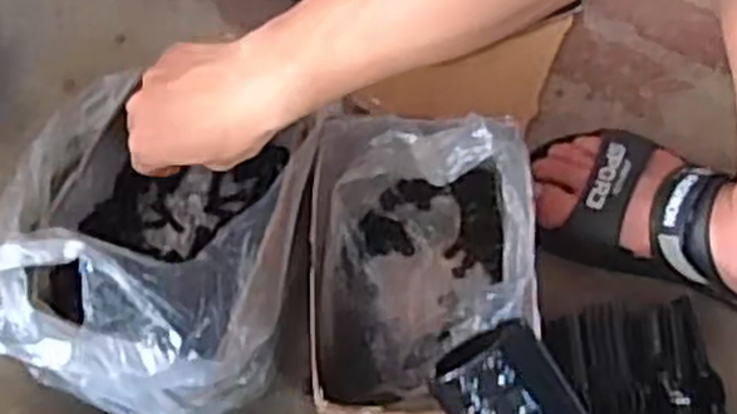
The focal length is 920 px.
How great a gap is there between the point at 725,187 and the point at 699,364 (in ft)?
0.405

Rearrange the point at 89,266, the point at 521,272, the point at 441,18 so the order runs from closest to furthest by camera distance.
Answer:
the point at 441,18 < the point at 89,266 < the point at 521,272

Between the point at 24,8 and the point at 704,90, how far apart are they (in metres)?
0.574

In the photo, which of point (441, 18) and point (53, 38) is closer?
point (441, 18)

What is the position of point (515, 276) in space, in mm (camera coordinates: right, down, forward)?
(97, 46, 614)

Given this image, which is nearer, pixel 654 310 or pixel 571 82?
pixel 654 310

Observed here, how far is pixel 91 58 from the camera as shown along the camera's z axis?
75.6cm

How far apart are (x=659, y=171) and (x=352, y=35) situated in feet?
0.998

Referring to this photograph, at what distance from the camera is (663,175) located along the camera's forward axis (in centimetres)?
67.1

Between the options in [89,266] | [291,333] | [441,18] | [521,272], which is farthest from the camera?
[291,333]

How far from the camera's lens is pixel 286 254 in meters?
0.620

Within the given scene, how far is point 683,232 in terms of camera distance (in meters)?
0.632

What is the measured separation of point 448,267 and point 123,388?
25.4cm

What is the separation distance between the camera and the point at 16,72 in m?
0.751

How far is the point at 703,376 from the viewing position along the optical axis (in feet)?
2.103

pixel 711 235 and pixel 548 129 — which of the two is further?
pixel 548 129

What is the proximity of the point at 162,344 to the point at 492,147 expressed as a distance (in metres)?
0.253

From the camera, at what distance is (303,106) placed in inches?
20.61

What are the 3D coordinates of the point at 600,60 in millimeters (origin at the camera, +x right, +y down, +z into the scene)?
(195, -123, 773)

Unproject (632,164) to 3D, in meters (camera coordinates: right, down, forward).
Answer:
(0.193, -0.031, 0.677)

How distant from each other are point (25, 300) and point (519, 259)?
12.52 inches

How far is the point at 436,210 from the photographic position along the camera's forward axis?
0.708 m

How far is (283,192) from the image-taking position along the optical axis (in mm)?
614
